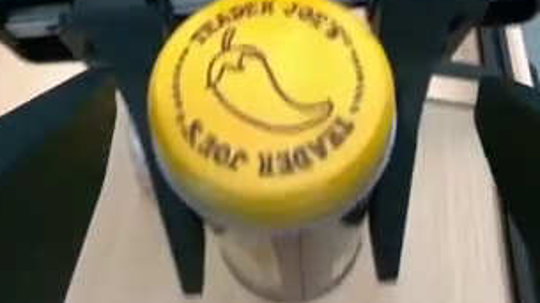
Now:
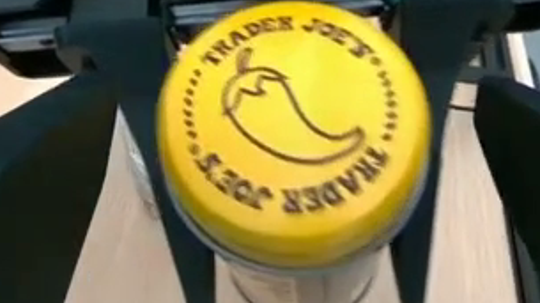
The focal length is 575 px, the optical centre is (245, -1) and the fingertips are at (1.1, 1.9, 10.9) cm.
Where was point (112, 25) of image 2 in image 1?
[112, 11]
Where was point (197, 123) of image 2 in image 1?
[183, 94]
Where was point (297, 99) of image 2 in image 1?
[275, 74]
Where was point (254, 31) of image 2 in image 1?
[238, 13]
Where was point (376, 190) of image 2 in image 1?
[342, 155]
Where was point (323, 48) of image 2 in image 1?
[300, 29]
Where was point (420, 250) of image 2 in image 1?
[393, 219]
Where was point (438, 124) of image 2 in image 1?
[406, 101]
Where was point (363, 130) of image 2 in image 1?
[333, 102]
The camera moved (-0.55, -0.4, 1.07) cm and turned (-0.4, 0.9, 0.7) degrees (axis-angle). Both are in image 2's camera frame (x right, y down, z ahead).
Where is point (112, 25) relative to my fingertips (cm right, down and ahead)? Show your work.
In image 1: (112, 11)
Lens distortion: small, but there's too little parallax to triangulate reliably
Depth by eye ≈ 14.8 cm
Right of the camera = (x − centre x) × depth ÷ focal length = (112 − 245) × 14.8 ÷ 575 = -3.4 cm
Down from the camera = (y − centre y) × depth ÷ focal length = (25 − (-1)) × 14.8 ÷ 575 = 0.7 cm
Offset = (right, down, depth) − fingertips = (-3.4, 0.7, 14.8) − (1.1, 1.9, 10.9) = (-4.5, -1.2, 3.9) cm
Would closing now pinch that exact spot? no
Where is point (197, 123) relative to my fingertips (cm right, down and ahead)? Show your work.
In image 1: (183, 94)
Lens distortion: small
With the camera's turn undone = (183, 94) rotated by (0.4, -0.9, -0.7) degrees = (175, 91)
Shift in y = 91 − 123 = -32 px
Pixels from centre = 91 − (-1) = 92 px
Depth = (focal length × move down − pixels from centre × move ahead) ÷ shift = (575 × (-0.4) − 92 × 1.07) ÷ (-32) = (-230 − 98.44) ÷ (-32) = -328.44 ÷ (-32) = 10.3 cm
Right of the camera = (x − centre x) × depth ÷ focal length = (197 − 245) × 10.3 ÷ 575 = -0.9 cm
Down from the camera = (y − centre y) × depth ÷ focal length = (123 − (-1)) × 10.3 ÷ 575 = 2.2 cm
Offset = (right, down, depth) − fingertips = (-0.9, 2.2, 10.3) − (1.1, 1.9, 10.9) = (-2.0, 0.3, -0.6) cm
Would closing now pinch that exact spot? yes
